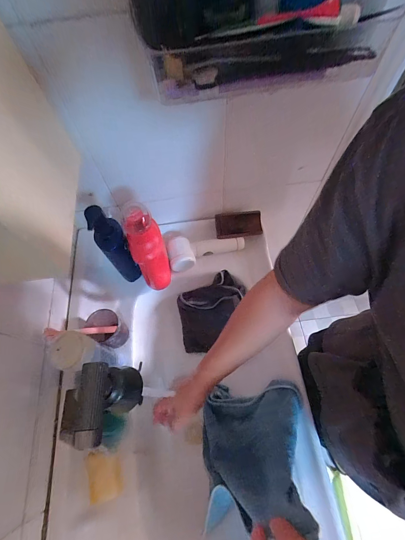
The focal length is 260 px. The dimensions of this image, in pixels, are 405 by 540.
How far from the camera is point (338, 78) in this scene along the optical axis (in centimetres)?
31.6

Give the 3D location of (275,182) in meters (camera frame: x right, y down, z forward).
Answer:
(0.167, -0.201, 0.597)

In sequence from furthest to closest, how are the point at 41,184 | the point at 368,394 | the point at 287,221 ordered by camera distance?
the point at 287,221 → the point at 41,184 → the point at 368,394

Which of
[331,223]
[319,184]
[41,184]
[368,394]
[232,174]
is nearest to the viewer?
[331,223]

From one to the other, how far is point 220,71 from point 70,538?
0.71 meters

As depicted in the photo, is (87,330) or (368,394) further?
(87,330)

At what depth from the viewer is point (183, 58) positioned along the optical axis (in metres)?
0.26

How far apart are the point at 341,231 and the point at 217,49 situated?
219mm

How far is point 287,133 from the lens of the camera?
476 mm

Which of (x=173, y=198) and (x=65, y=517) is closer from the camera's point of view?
(x=65, y=517)

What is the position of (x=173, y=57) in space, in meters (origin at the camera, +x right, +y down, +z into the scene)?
(-0.030, -0.213, 0.265)

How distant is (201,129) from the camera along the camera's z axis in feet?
1.57

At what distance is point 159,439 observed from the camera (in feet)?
1.71

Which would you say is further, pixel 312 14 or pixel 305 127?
pixel 305 127

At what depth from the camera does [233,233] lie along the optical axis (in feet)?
2.15

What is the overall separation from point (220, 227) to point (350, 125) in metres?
0.33

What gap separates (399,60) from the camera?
40.9cm

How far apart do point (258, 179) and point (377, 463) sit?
517mm

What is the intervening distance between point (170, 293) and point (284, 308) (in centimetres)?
36.1

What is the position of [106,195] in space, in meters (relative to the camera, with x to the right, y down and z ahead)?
(-0.213, -0.163, 0.577)

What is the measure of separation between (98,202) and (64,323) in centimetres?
27.5

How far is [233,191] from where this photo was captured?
1.969 feet

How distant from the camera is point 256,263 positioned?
0.69 m
